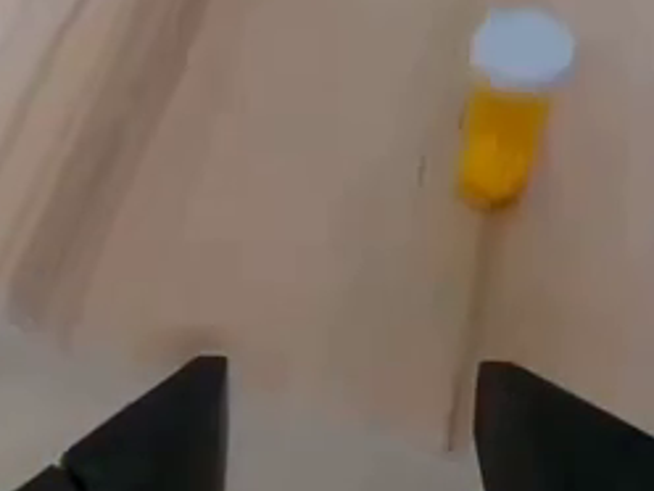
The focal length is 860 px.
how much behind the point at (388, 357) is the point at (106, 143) Seen from the camera, the point at (106, 143) lies further off than the point at (388, 357) by about 41mm.
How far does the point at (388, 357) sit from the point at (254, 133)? Taking depth into account, the point at (254, 133) and the point at (388, 357) are 91mm apart.
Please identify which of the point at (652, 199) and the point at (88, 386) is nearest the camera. Of the point at (652, 199) and the point at (88, 386), the lower depth value goes to the point at (88, 386).
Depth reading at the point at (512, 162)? From where the picture was taken, the point at (512, 162) is about 252mm away.
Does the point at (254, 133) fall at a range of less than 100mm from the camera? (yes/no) no
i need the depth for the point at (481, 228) In this image, the depth of the point at (481, 228) is roughly 262mm.
